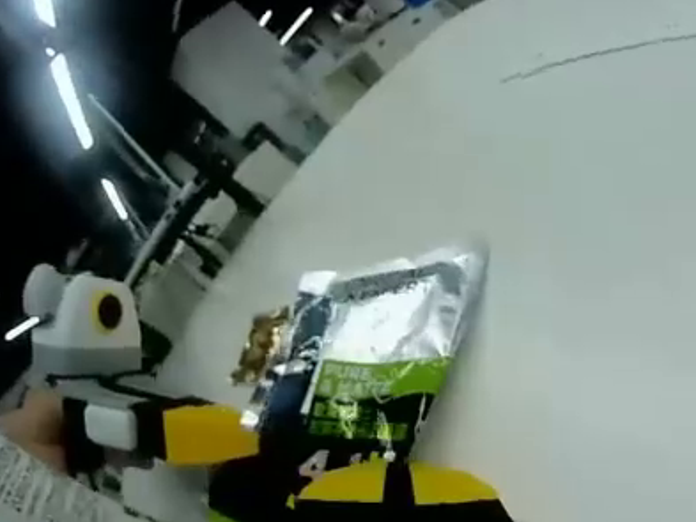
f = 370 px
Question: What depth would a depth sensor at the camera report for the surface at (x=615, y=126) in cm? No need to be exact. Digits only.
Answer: 14

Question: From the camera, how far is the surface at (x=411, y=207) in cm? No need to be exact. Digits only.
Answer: 24

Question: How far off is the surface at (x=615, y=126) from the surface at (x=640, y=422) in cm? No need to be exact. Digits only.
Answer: 15

